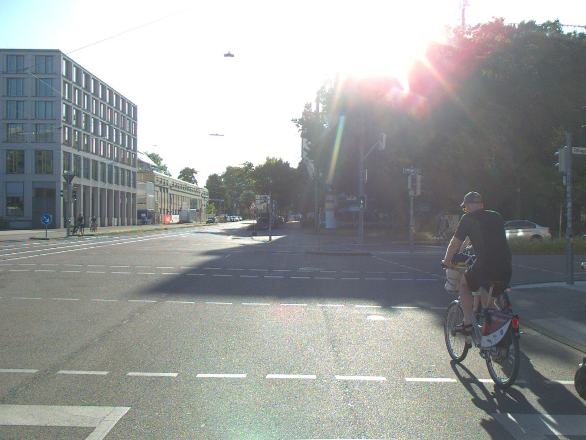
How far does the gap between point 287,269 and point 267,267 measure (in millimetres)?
776

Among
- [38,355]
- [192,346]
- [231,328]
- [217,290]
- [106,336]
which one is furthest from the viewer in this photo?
[217,290]

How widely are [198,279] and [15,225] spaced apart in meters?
71.1

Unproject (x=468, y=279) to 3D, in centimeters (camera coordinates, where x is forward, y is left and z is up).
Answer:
(645, -191, -61)

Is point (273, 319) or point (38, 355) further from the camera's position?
point (273, 319)

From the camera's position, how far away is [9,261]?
2070 cm

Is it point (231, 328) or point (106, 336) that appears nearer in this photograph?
point (106, 336)

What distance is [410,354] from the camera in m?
7.15

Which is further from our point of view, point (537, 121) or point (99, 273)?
point (537, 121)

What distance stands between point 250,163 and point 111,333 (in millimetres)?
71962

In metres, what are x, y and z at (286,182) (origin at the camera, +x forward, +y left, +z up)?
(75.51, 0.81, 4.55)

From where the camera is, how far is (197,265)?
18.9m

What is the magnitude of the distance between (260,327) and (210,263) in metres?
11.1

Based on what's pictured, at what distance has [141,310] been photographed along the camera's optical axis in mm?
10059

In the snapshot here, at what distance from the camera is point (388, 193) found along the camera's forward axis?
160 ft

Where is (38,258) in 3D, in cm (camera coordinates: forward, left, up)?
(2164, 904, -131)

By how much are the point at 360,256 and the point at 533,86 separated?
25.1 meters

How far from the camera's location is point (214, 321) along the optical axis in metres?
9.26

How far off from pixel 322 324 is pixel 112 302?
13.3 ft

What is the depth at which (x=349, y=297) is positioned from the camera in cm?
1217

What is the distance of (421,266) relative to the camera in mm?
19518

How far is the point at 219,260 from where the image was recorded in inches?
834

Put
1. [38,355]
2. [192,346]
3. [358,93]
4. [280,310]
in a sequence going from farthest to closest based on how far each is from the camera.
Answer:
1. [358,93]
2. [280,310]
3. [192,346]
4. [38,355]
